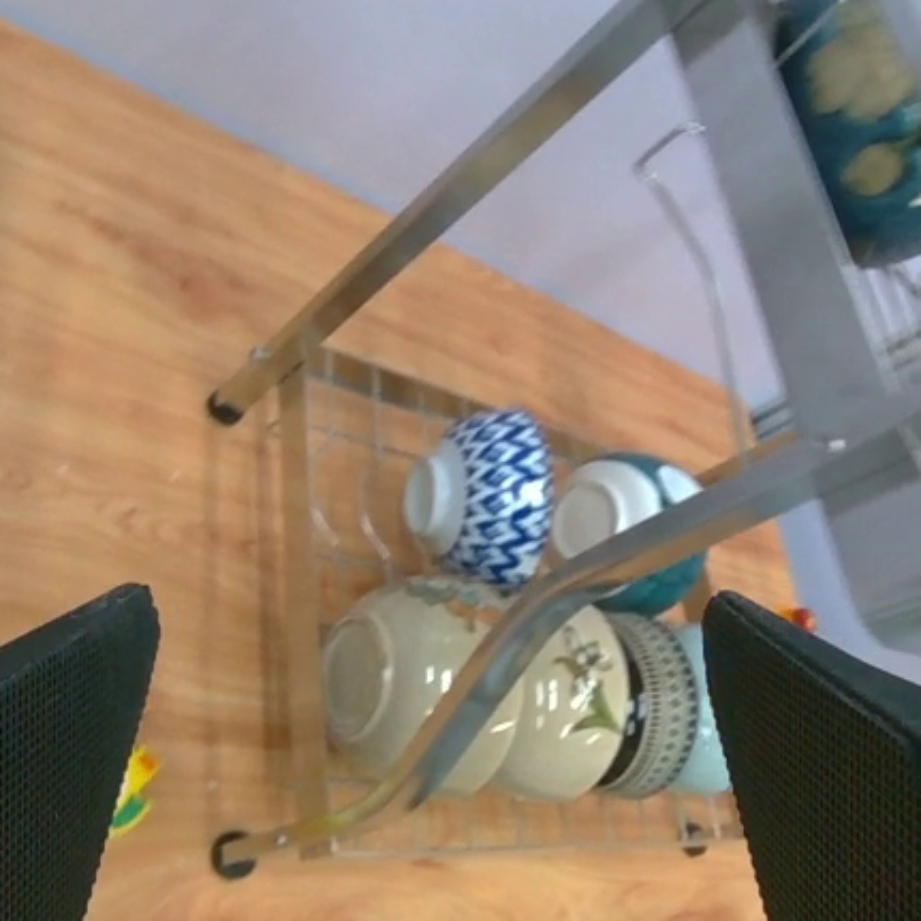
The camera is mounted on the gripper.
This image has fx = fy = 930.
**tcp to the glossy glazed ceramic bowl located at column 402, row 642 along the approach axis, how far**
13.9 centimetres

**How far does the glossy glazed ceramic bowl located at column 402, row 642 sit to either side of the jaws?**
1.4 centimetres to the left

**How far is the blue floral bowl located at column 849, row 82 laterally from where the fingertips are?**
14.5 centimetres to the right

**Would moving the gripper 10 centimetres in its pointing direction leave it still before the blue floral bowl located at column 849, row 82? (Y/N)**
Y

